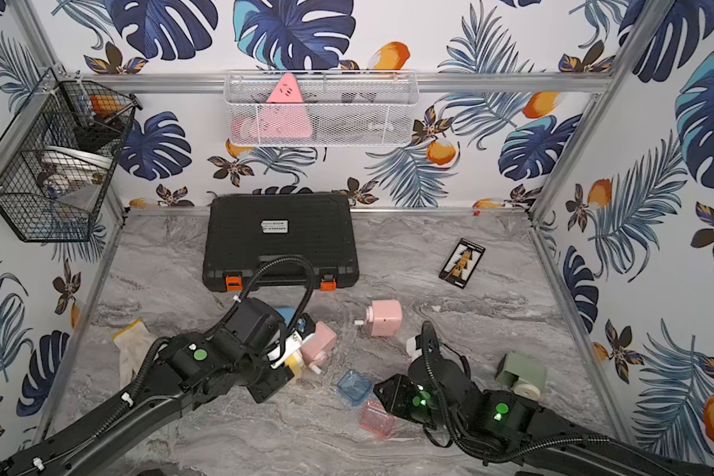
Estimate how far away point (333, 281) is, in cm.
103.8
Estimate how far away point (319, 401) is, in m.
0.903
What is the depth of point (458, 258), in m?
1.120
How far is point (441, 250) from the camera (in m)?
1.157
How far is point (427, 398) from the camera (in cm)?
62.2
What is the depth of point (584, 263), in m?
1.073
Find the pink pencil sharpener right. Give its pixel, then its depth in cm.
(385, 318), 93.8 cm
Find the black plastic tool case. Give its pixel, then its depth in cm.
(309, 237), 107.8 cm
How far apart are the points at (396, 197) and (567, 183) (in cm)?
43.8
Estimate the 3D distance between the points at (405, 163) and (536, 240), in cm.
43.1
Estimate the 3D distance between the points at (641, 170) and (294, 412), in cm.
85.5
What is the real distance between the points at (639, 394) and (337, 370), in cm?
61.3
